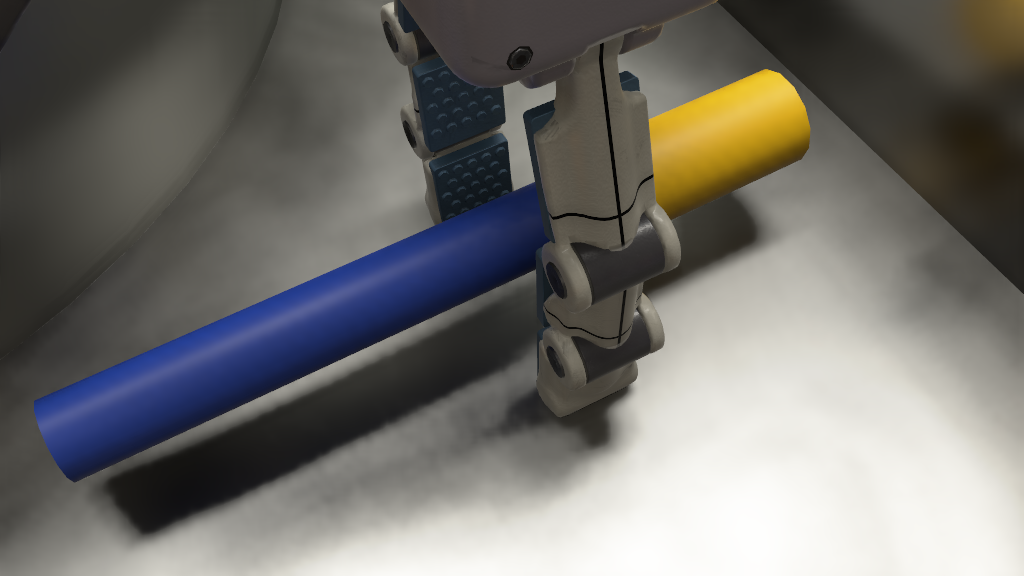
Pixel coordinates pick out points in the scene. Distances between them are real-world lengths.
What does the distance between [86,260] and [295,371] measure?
0.287 ft

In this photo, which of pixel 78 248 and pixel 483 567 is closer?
pixel 483 567

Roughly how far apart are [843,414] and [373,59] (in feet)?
0.606

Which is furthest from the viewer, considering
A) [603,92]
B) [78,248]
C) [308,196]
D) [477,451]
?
[308,196]

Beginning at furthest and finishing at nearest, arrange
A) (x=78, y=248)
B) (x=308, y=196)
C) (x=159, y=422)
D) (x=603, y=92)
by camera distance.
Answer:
(x=308, y=196), (x=78, y=248), (x=159, y=422), (x=603, y=92)

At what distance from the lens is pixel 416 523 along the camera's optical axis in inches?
9.06

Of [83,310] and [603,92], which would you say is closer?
[603,92]

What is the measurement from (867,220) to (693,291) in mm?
56

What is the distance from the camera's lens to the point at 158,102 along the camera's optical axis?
0.863ft

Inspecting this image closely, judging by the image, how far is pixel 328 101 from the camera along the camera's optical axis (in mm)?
313

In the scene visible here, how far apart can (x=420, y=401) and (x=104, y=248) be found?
0.101 meters

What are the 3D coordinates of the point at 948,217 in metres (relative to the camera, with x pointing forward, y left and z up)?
(0.273, -0.121, 0.020)

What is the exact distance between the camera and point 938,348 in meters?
0.251

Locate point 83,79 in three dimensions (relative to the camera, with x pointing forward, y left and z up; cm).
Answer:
(23.0, 10.0, 4.9)

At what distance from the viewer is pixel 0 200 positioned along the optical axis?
0.227 metres

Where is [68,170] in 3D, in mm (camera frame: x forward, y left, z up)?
(242, 109, 29)

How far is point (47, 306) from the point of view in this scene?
265 mm

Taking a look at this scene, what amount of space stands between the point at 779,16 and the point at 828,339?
11.0 centimetres

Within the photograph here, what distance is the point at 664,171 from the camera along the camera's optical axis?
0.777 ft

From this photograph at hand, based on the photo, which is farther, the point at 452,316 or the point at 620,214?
the point at 452,316

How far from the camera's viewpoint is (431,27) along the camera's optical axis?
0.480 feet

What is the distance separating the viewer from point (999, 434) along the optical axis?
0.237m

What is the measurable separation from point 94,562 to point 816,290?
0.631ft
